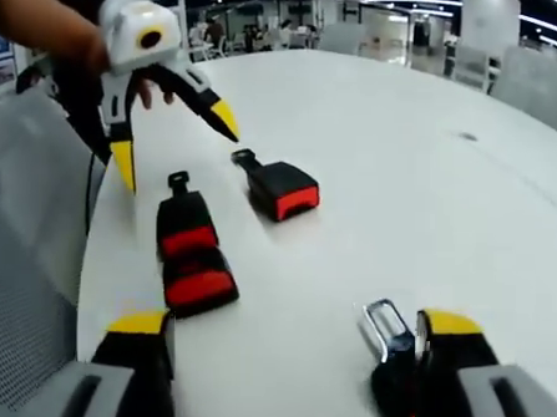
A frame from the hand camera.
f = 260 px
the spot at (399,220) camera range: 9.3in
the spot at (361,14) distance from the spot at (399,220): 246.1in
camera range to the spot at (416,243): 8.3in
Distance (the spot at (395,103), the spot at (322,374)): 22.7in
